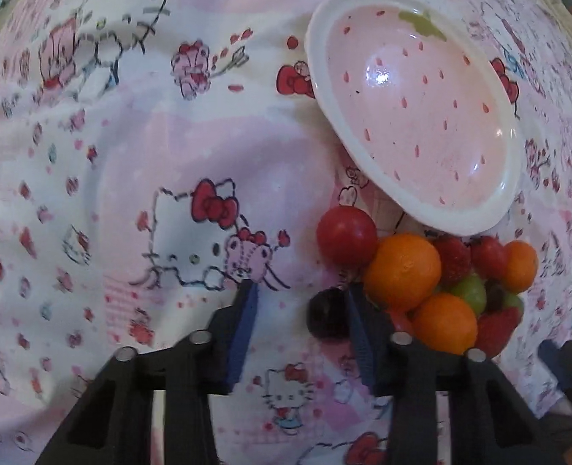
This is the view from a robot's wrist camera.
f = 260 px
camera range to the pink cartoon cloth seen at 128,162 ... 103 millimetres.
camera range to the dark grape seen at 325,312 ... 119 millimetres.
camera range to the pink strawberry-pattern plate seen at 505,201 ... 144 millimetres.
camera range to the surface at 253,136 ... 117 millimetres.
